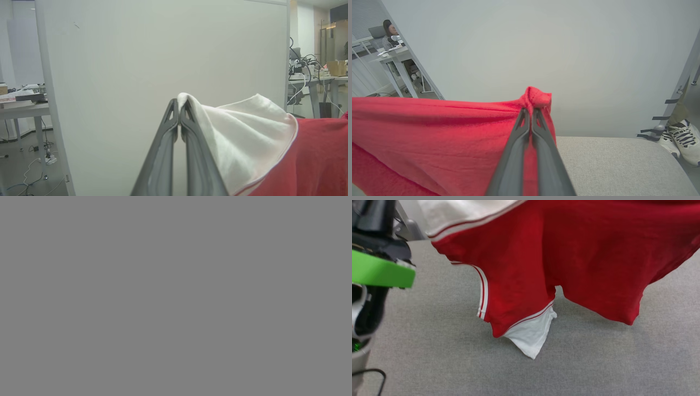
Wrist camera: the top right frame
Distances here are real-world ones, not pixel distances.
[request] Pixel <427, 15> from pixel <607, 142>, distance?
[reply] 34.2 inches
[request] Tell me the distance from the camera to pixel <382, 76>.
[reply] 87.4 inches
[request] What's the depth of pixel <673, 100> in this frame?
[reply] 20.1 inches
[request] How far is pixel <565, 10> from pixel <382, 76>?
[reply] 125.5 inches
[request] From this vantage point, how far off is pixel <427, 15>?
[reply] 21.7 inches
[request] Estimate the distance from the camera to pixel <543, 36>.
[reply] 19.5 inches
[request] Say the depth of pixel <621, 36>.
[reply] 17.1 inches
